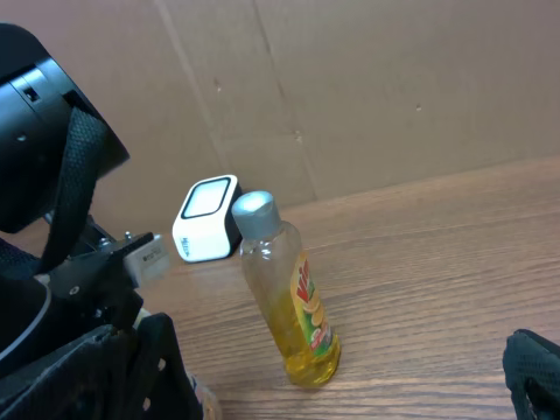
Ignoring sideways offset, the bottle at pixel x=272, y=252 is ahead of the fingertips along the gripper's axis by 16 cm.
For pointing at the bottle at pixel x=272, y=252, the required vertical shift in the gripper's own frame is down.
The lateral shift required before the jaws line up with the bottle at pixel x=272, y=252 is 4 cm to the left.
